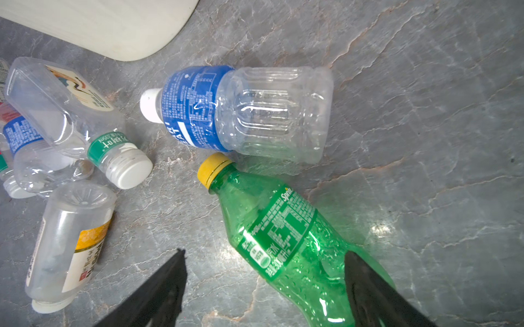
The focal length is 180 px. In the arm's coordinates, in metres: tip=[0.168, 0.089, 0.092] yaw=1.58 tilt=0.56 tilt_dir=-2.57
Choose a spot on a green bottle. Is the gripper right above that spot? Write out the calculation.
Green bottle: at (283, 240)
Spot straight below the gripper: (273, 243)
Gap right in the picture ≈ 0.006 m
Gap up in the picture ≈ 0.002 m
Picture right, in the arm's axes = (cos(yaw), sin(yaw)) = (cos(1.58), sin(1.58)) = (-0.009, 1.000)
Picture up, in the arm's axes = (-sin(yaw), cos(yaw)) = (-1.000, -0.009)
Move = gap right × picture right + gap up × picture up = 0.006 × (-0.009, 1.000) + 0.002 × (-1.000, -0.009) = (-0.002, 0.006) m
Target = tip + move = (0.168, 0.089) + (-0.002, 0.006) = (0.166, 0.095) m
Distance to move = √((-0.002)² + 0.006²) = 0.006 m
Lined up (within 0.02 m)? 0.006 < 0.02, so yes
